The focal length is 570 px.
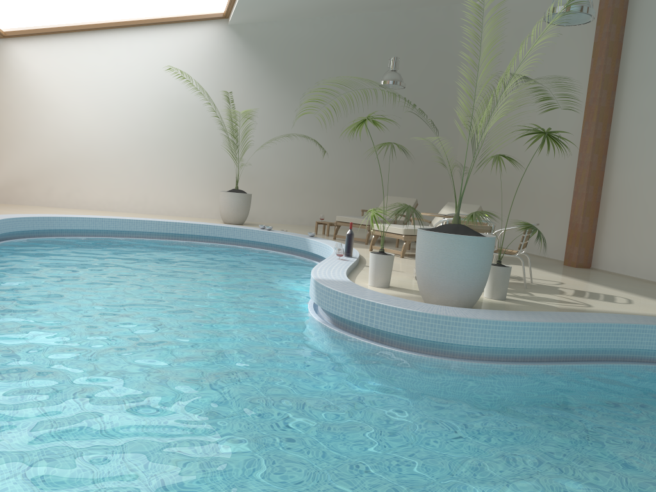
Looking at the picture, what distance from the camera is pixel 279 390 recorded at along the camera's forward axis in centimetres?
327

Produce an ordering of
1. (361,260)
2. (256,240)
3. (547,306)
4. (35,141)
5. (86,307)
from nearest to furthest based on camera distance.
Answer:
(86,307) < (547,306) < (361,260) < (256,240) < (35,141)

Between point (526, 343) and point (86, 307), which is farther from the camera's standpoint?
point (86, 307)

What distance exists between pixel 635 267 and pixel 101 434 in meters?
8.12

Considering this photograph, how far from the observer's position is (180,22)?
462 inches

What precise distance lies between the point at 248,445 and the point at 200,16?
11.0 m

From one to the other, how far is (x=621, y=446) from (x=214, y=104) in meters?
10.8

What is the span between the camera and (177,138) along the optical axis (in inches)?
474

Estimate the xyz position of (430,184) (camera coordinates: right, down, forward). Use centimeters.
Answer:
(247, -148, 1375)

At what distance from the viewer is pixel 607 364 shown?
4478 millimetres

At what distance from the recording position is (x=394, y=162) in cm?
1343

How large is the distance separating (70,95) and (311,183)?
528 centimetres

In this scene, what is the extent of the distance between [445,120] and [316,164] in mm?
3373

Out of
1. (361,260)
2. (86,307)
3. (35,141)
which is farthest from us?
(35,141)

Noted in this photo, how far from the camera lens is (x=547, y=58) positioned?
422 inches

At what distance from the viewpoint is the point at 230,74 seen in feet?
40.0

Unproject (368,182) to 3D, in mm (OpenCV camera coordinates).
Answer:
(938, -1494, 13314)

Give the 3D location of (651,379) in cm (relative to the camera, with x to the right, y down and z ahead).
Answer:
(238, 98, 418)

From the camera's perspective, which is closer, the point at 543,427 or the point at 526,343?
the point at 543,427

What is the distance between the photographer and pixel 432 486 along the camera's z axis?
234cm

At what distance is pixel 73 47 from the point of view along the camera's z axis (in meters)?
11.3

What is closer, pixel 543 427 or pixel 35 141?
pixel 543 427

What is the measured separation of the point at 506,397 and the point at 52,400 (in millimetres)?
2574
